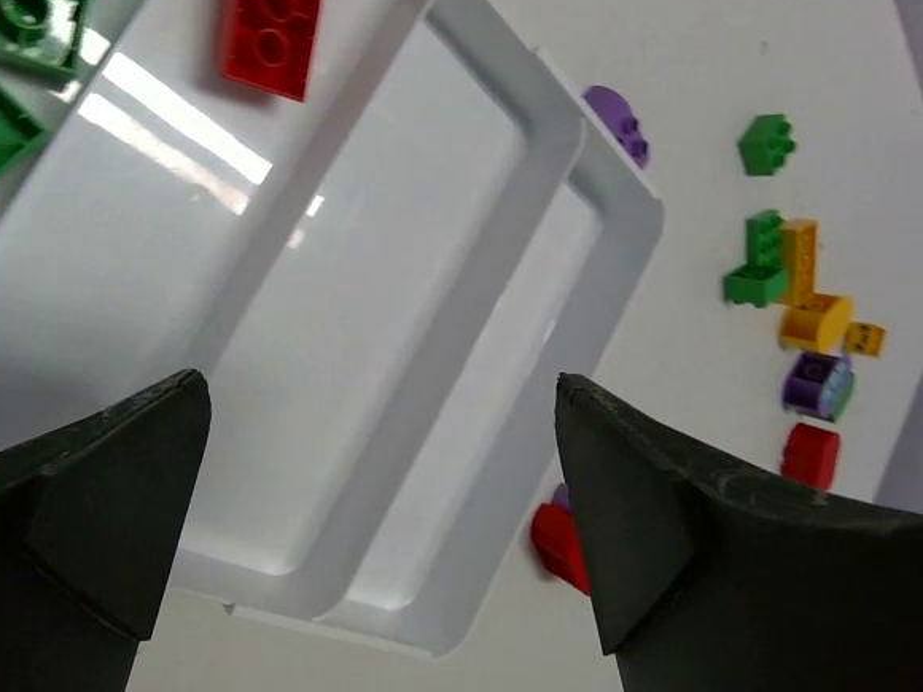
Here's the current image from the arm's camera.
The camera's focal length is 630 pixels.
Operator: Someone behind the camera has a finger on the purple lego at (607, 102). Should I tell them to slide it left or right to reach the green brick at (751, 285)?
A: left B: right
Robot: B
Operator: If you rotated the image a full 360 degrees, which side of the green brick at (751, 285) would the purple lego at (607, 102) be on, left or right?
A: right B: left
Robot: B
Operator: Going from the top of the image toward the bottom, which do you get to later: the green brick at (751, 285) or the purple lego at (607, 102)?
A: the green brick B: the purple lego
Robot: A
